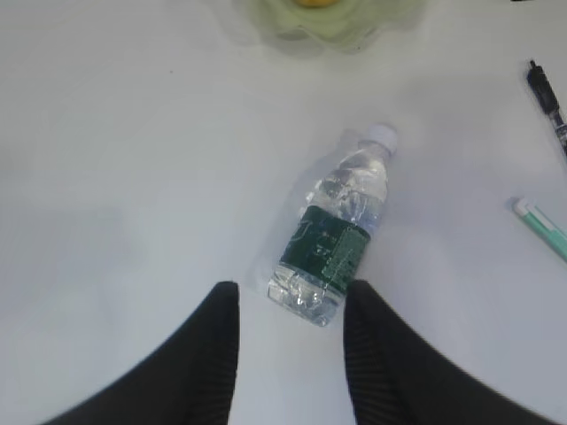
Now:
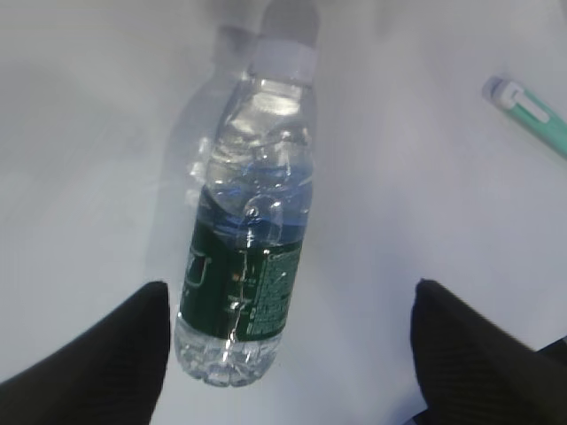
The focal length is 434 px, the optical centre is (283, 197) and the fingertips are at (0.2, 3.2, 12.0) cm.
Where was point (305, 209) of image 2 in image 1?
[376, 216]
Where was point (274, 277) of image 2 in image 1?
[347, 244]
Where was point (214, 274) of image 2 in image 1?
[312, 231]
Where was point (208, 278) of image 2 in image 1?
[307, 234]
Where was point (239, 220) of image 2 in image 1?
[335, 205]
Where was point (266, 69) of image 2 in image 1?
[369, 138]
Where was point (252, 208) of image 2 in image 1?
[344, 200]
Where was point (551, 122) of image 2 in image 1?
[554, 232]
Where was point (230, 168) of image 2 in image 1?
[335, 183]
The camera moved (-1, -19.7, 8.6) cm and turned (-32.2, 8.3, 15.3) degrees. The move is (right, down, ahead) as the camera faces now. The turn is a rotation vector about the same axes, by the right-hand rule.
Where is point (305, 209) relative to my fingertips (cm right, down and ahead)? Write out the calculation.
Same point in image 1: (376, 216)
Lens distortion: small
Corrected for the turn = (376, 216) rotated by (32.2, -8.3, -15.3) degrees = (286, -67)
Disparity in y = -67 - 209 = -276 px
Pixels from centre = -67 - 197 = -264 px
Depth = (focal length * move down - pixels from centre * move ahead) / disparity = (434 * (-19.7) - (-264) * 8.6) / (-276) = (-8549.8 - (-2270.4)) / (-276) = -6279.4 / (-276) = 22.8 cm
Right of the camera = (x - centre x) * depth / focal length = (305 - 283) * 22.8 / 434 = 1.2 cm
Down from the camera = (y - centre y) * depth / focal length = (209 - 197) * 22.8 / 434 = 0.6 cm
From the fingertips = (right, down, depth) - fingertips = (1.2, 0.6, 22.8) - (0.2, 3.2, 12.0) = (1.0, -2.6, 10.8) cm
Is that point where the fingertips would close? no
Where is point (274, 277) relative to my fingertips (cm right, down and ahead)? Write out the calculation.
Same point in image 1: (347, 244)
Lens distortion: small
Corrected for the turn = (347, 244) rotated by (32.2, -8.3, -15.3) degrees = (262, -24)
Disparity in y = -24 - 277 = -301 px
Pixels from centre = -24 - 197 = -221 px
Depth = (focal length * move down - pixels from centre * move ahead) / disparity = (434 * (-19.7) - (-221) * 8.6) / (-301) = (-8549.8 - (-1900.6)) / (-301) = -6649.2 / (-301) = 22.1 cm
Right of the camera = (x - centre x) * depth / focal length = (274 - 283) * 22.1 / 434 = -0.5 cm
Down from the camera = (y - centre y) * depth / focal length = (277 - 197) * 22.1 / 434 = 4.1 cm
From the fingertips = (right, down, depth) - fingertips = (-0.5, 4.1, 22.1) - (0.2, 3.2, 12.0) = (-0.7, 0.9, 10.1) cm
Is that point where the fingertips would close? no
